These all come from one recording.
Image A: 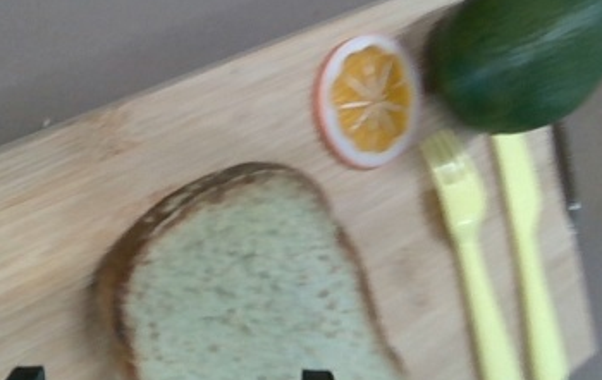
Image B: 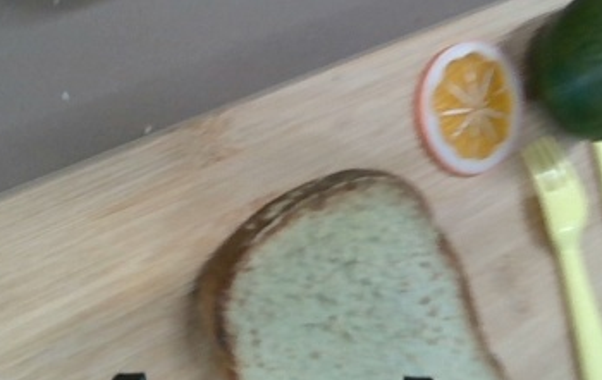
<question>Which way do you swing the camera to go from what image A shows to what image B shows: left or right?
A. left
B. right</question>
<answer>A</answer>
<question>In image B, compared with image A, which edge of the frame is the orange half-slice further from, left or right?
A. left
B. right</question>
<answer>A</answer>
